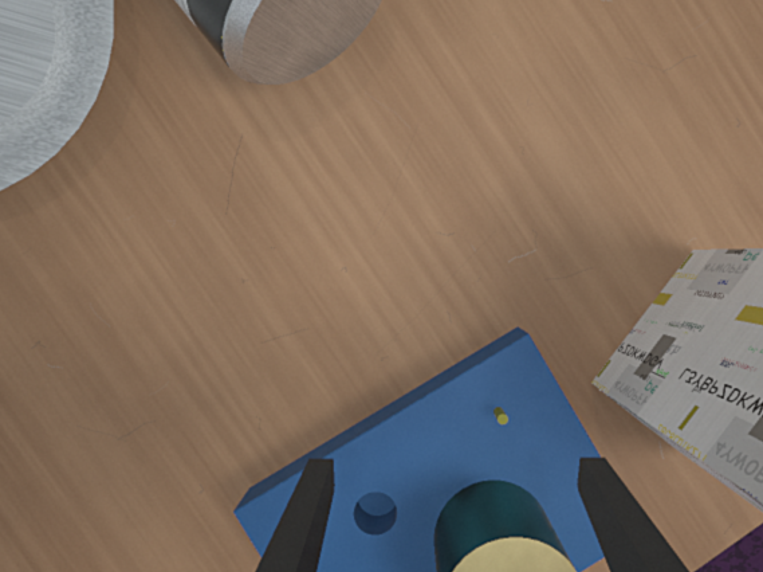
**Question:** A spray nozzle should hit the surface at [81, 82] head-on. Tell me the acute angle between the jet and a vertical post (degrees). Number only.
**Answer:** 23

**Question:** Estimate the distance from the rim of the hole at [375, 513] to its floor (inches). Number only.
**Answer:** 0.6

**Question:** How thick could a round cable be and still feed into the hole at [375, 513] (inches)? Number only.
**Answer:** 0.7

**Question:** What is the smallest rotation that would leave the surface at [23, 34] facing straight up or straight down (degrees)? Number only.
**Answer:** 0

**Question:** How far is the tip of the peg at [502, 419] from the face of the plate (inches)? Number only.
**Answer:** 0.4

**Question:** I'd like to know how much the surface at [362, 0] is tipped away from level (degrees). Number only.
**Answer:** 90

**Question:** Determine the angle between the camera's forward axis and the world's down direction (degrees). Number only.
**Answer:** 5

